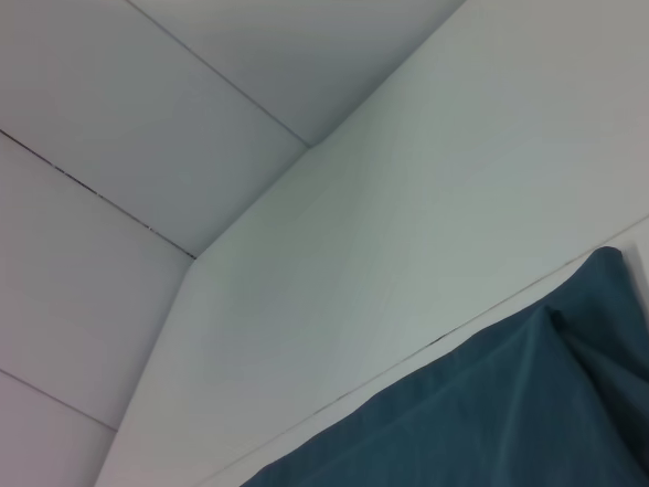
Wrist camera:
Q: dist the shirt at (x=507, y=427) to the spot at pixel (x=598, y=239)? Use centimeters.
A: 13 centimeters.
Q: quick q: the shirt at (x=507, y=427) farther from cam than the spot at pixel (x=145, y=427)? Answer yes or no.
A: No.
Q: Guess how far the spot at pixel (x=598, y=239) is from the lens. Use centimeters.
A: 41 centimeters.
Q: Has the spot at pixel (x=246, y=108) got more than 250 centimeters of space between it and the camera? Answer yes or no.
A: No.
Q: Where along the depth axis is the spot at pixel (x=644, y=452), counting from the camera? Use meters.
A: 0.30 meters.
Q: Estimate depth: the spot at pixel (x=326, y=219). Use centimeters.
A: 84 centimeters.
